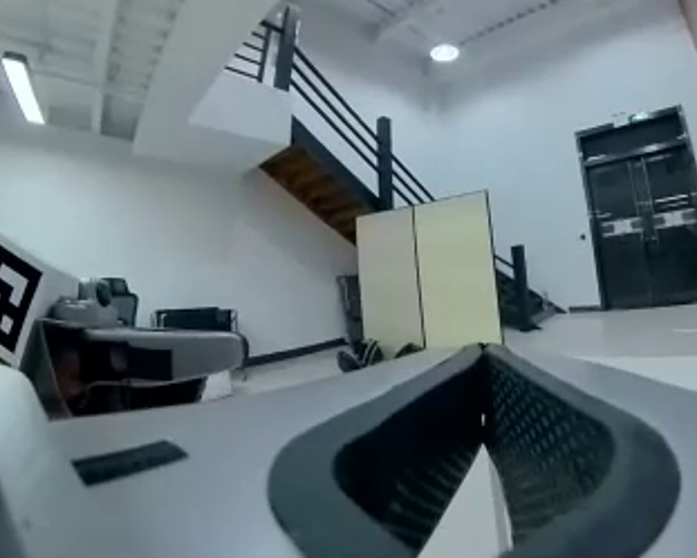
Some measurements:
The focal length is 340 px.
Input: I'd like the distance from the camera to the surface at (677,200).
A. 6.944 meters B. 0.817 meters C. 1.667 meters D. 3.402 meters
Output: D
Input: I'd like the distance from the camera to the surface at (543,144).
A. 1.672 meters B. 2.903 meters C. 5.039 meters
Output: C
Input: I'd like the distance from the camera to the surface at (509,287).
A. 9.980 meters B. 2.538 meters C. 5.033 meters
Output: C
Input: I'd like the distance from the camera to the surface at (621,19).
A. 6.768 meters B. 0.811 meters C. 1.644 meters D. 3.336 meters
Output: D
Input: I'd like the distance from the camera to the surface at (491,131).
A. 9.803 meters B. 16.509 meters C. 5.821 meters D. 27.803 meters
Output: C
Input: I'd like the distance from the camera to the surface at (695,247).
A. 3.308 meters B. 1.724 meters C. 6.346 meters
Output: A
